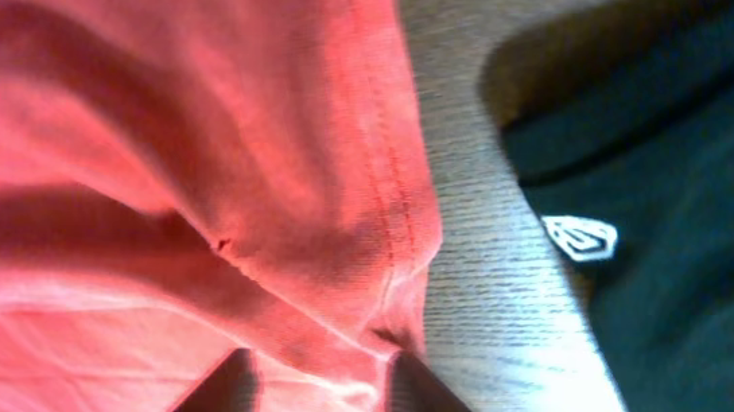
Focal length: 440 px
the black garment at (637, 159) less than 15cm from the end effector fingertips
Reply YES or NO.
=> YES
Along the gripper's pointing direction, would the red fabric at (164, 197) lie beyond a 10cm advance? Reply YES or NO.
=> NO
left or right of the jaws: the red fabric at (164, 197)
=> Left
